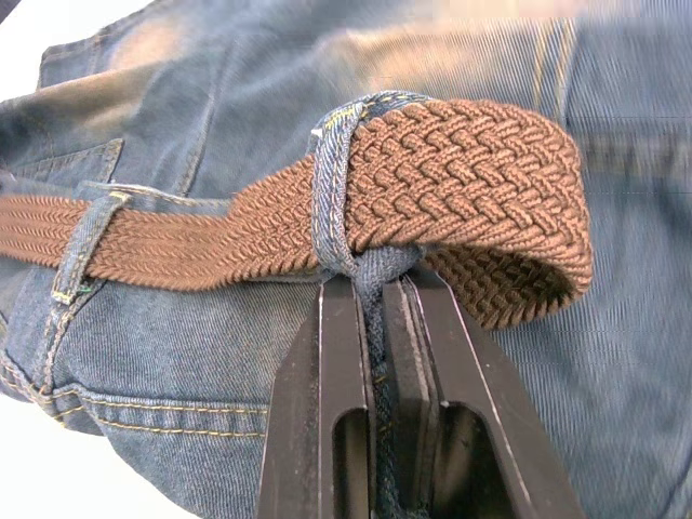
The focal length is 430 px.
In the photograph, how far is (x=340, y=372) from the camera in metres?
0.06

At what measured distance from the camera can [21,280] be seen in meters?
0.18

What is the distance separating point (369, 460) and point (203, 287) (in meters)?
0.08

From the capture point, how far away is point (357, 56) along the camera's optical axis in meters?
0.15

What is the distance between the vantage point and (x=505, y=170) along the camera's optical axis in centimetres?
7.6

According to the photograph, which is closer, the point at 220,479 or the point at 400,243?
the point at 400,243

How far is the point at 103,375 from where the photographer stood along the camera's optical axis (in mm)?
133

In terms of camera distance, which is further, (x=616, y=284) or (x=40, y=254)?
(x=40, y=254)

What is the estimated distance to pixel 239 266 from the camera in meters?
0.11

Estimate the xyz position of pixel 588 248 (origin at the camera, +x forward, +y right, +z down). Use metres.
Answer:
(0.075, 0.044, -0.001)

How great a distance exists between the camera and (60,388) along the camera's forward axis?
0.460ft

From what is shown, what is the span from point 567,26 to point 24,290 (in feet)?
0.72

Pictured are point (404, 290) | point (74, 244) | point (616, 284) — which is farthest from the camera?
point (74, 244)

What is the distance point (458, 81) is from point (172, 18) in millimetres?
213

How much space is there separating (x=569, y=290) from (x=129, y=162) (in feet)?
0.69

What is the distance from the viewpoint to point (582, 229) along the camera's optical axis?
7.4 centimetres

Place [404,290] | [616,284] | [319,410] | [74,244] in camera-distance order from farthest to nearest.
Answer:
[74,244] > [616,284] > [404,290] > [319,410]

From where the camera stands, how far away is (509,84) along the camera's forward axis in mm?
121

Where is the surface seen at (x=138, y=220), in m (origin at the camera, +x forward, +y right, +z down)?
(0.151, -0.074, -0.012)

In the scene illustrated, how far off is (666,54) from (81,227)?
19.5 cm

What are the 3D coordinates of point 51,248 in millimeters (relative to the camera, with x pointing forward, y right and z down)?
(168, -118, -2)

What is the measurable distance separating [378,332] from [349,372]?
0.047ft

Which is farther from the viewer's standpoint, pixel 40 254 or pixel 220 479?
pixel 40 254
